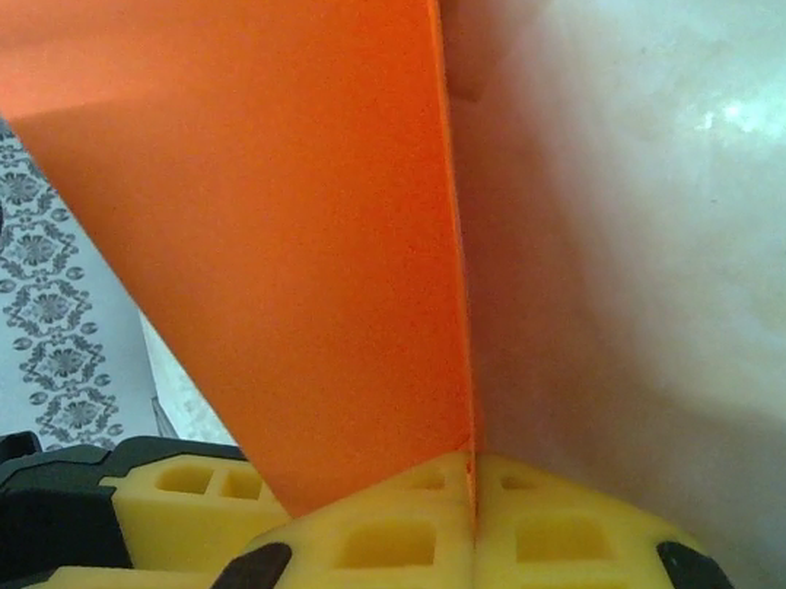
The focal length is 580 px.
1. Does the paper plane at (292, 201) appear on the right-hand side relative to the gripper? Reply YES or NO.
NO.
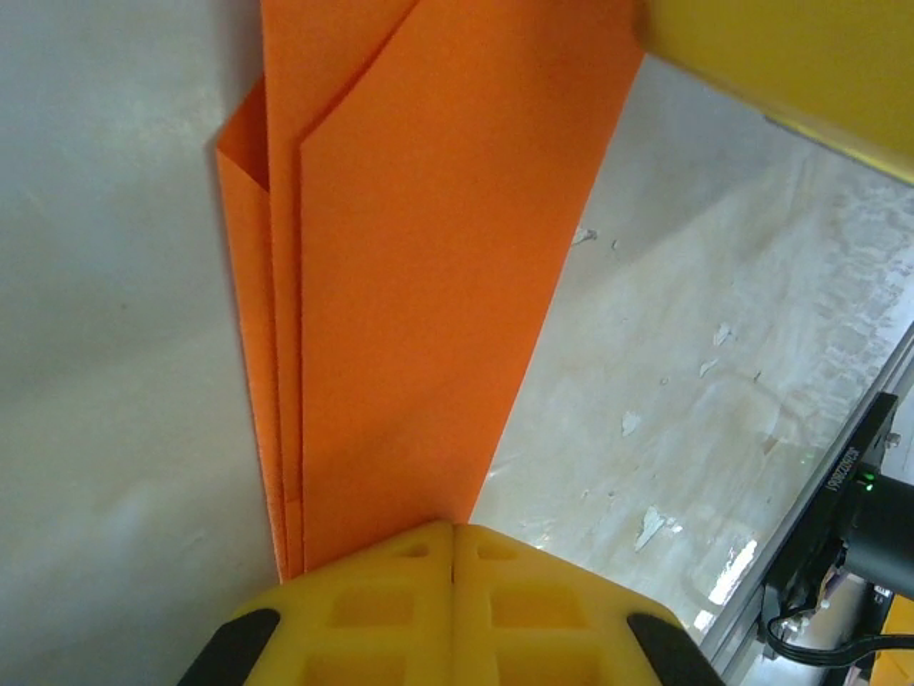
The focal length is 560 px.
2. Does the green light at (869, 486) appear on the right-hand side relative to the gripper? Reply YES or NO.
YES.
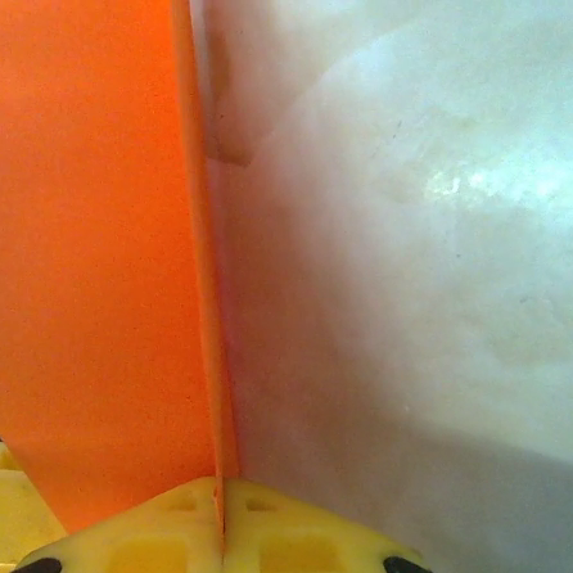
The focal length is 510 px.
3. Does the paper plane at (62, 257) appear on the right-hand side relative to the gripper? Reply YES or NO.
NO.
